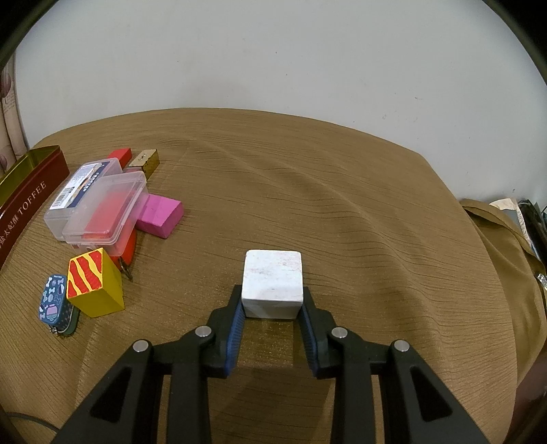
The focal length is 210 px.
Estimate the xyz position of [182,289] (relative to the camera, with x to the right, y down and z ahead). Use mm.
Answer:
(-61, 41, 125)

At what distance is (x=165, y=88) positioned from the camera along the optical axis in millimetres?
345

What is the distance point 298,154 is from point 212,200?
0.134 meters

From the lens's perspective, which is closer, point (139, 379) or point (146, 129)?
point (139, 379)

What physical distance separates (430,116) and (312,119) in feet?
0.891

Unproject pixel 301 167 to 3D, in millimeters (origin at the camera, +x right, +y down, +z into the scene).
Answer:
(31, -72, 238)

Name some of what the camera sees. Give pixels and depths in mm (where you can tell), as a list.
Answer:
- white cube (272, 283): 102 mm
- pink block (161, 217): 143 mm
- small blue patterned tin (53, 302)

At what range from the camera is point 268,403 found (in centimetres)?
8.4

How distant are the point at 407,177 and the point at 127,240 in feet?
1.092

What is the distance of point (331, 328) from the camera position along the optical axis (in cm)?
8.0

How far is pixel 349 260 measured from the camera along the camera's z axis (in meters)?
0.154

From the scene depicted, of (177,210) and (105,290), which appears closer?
(105,290)

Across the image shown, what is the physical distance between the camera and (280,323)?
0.383 ft

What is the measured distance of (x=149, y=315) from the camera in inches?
4.30

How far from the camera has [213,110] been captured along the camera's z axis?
0.362 metres

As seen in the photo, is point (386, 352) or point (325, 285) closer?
point (386, 352)

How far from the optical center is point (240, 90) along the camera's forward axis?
1.148 feet

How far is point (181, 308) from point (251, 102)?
39.4 cm
